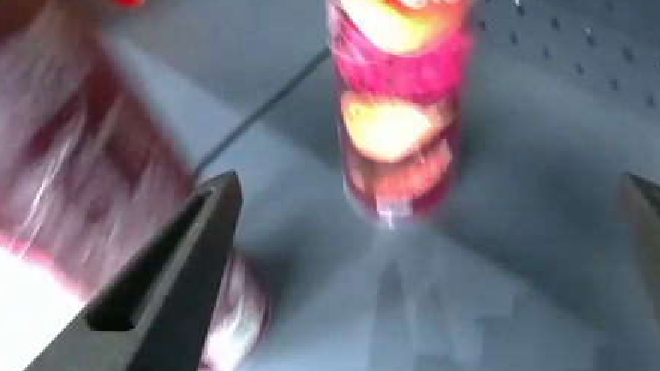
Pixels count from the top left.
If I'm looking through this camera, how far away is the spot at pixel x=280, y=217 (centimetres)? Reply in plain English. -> As far as I can tell, the spot at pixel x=280, y=217 is 29.6 cm from the camera.
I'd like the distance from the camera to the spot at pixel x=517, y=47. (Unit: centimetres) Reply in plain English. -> The z-distance from the camera to the spot at pixel x=517, y=47 is 34.0 cm.
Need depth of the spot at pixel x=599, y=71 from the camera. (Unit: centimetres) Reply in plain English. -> The photo places the spot at pixel x=599, y=71 at a depth of 31.3 cm.
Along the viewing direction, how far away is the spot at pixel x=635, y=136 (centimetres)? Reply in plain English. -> The camera sees the spot at pixel x=635, y=136 at a depth of 30.2 cm.
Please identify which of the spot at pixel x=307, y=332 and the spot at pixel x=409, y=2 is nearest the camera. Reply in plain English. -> Comparing the spot at pixel x=307, y=332 and the spot at pixel x=409, y=2, the smaller distance from the camera belongs to the spot at pixel x=409, y=2.
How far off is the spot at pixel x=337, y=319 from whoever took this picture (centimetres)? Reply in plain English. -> The spot at pixel x=337, y=319 sits 25.6 cm from the camera.
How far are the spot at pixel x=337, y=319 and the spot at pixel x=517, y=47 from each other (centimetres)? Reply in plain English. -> Measured in 3D, the distance from the spot at pixel x=337, y=319 to the spot at pixel x=517, y=47 is 22.6 cm.
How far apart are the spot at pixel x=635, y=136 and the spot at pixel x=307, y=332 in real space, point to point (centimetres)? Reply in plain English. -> Between the spot at pixel x=635, y=136 and the spot at pixel x=307, y=332, the distance is 24.0 cm.
